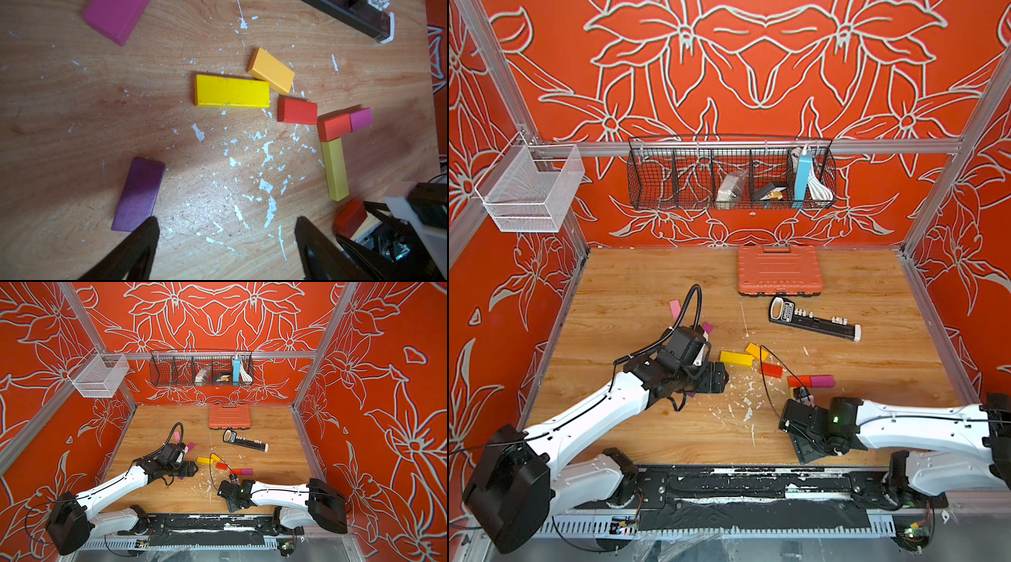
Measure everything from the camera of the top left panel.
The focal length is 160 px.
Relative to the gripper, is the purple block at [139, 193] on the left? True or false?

True

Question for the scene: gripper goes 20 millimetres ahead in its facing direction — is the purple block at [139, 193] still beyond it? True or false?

True

